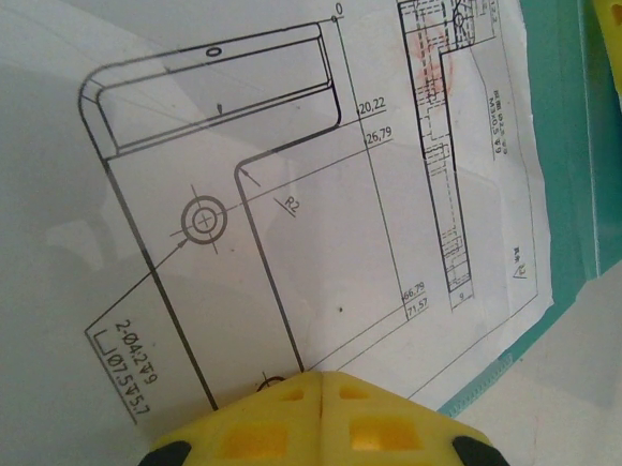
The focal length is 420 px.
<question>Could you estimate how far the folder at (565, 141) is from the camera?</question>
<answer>about 13.6 cm</answer>
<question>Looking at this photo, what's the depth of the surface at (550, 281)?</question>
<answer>about 14.2 cm</answer>
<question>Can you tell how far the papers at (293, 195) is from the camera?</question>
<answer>about 8.2 cm</answer>
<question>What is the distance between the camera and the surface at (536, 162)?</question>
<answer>about 12.8 cm</answer>
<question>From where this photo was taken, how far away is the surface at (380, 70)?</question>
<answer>about 9.0 cm</answer>
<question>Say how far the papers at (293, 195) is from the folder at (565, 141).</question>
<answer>about 10.4 cm</answer>
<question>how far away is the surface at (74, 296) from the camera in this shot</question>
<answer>about 6.5 cm</answer>
